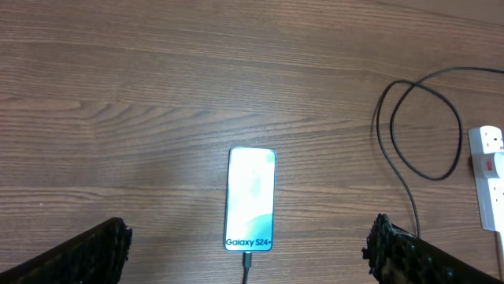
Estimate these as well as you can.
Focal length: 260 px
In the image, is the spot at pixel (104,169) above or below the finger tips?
Above.
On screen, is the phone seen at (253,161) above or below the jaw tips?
Above.
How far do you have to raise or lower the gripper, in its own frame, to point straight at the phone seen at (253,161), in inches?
5.3 inches down.
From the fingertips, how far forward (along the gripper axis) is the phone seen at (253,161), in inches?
11.2 inches.
